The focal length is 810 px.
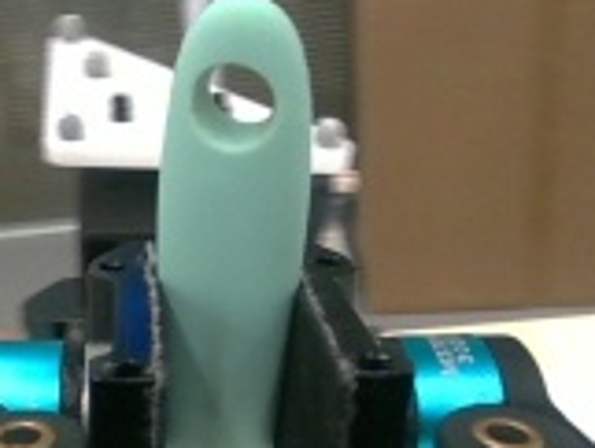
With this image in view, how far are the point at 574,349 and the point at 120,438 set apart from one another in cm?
52.5

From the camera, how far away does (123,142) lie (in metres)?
0.155

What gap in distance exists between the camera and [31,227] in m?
2.464

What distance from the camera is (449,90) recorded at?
1.756 metres

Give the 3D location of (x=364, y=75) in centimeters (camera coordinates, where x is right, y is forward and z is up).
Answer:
(12.5, 172.6, 29.9)

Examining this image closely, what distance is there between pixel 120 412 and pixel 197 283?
0.91 inches

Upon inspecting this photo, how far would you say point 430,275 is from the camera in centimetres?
189.7

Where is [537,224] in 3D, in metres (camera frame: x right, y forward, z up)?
(0.505, 1.883, -0.005)

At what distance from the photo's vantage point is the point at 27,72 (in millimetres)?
2306

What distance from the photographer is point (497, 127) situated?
1.796 meters

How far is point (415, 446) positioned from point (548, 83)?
178.8cm

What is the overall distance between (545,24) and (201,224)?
1.757 m

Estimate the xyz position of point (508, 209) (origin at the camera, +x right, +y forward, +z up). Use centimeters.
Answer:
(43.9, 186.3, 2.8)

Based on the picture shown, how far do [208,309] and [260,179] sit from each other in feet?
0.055

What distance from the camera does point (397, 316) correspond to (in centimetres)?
189.6

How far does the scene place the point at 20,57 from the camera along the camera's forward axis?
2.287 meters

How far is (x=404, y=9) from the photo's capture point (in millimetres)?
1687

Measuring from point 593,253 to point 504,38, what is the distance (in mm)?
531
